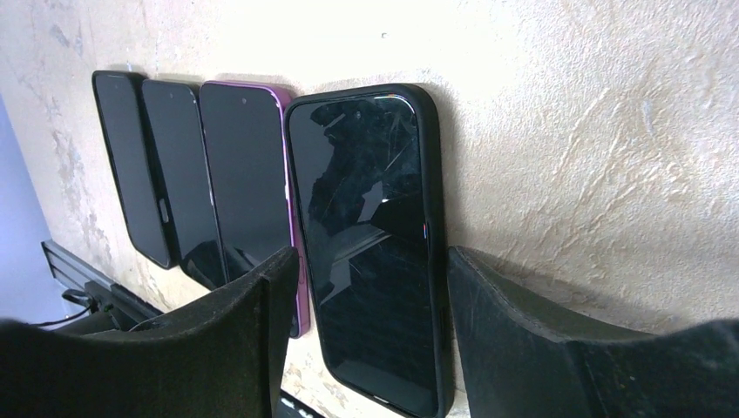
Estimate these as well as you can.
- Estimate the real-world distance between the spot at pixel (399, 318) and the spot at pixel (306, 164). Tell me briefly.
- roughly 8.0 cm
- depth check: the spot at pixel (152, 47) vs the spot at pixel (87, 142), which is farther
Answer in a sentence.
- The spot at pixel (87, 142) is farther.
- Guess how far the spot at pixel (647, 168) is from the lens. Tell me briefly.
- Estimated at 10.6 cm.
- Find the distance between the spot at pixel (152, 47) and the spot at pixel (647, 168). Answer in a sentence.
- I get 27.8 cm.
- Compute the depth of the spot at pixel (306, 164) in camera coordinates. Tell me briefly.
- Estimated at 17.2 cm.
